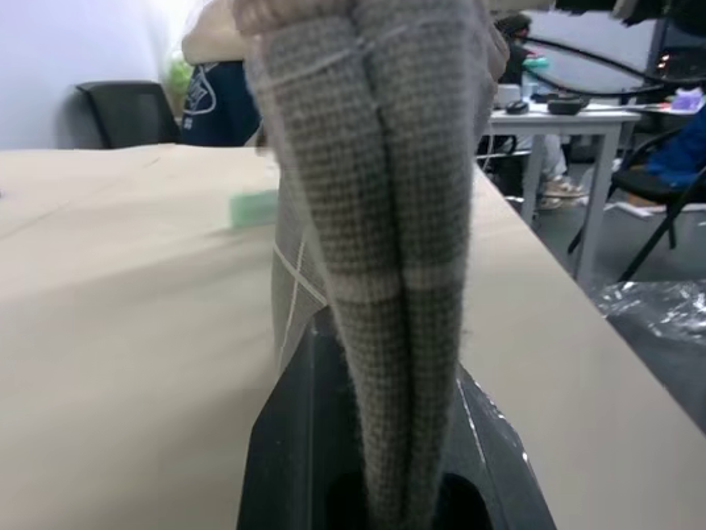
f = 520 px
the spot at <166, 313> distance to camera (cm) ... 26.6
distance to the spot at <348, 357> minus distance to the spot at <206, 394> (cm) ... -14.1
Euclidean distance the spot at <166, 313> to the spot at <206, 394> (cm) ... 8.0
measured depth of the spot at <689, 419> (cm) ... 20.0
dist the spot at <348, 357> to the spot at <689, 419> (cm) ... 19.6
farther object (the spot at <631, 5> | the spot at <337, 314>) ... spot at <631, 5>
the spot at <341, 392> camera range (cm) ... 6.6
